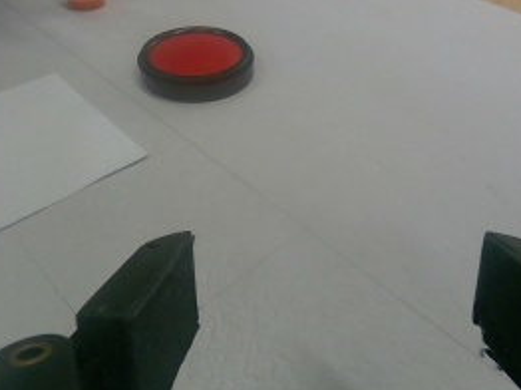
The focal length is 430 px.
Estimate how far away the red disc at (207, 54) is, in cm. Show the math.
Real size ≈ 5.4 cm
Edge pixels: (150, 54), (241, 54)
Size in pixels = 241 − 150 = 91 px
Distance from the camera = focal length × real size / size in pixels = 430 × 5.4 / 91 = 25.5 cm
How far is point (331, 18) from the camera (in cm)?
32.7
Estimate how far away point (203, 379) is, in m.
0.144
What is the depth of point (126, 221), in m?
0.188
